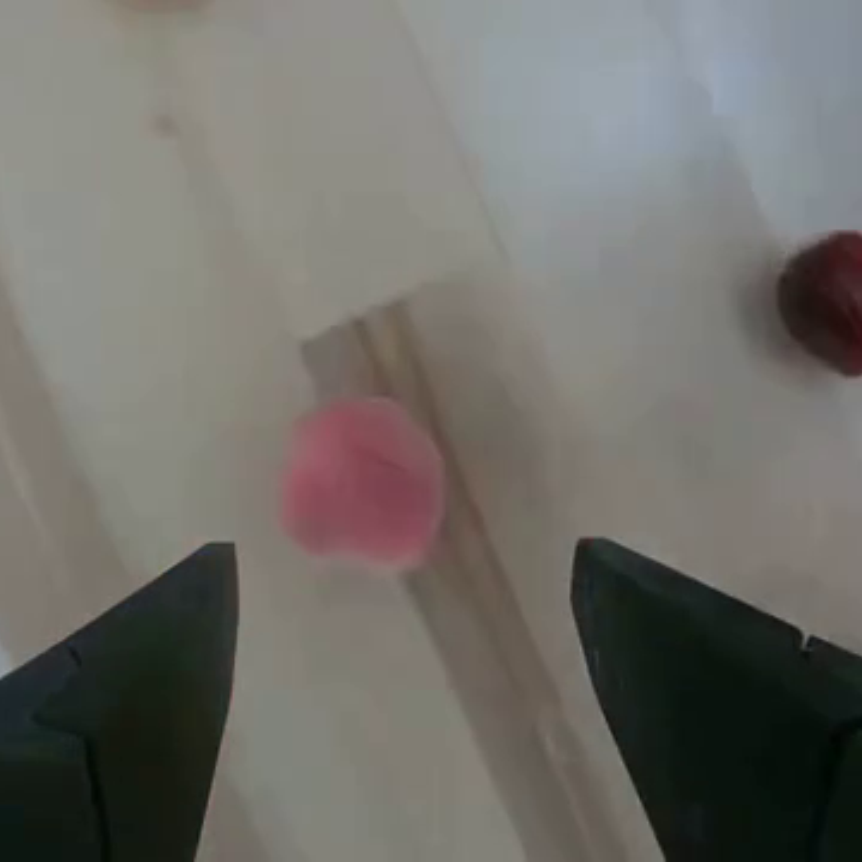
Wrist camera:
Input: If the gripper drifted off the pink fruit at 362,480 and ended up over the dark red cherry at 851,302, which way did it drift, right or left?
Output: right
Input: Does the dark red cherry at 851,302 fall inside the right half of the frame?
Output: yes
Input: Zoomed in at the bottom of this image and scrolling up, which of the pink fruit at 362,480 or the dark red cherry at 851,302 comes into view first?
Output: the pink fruit
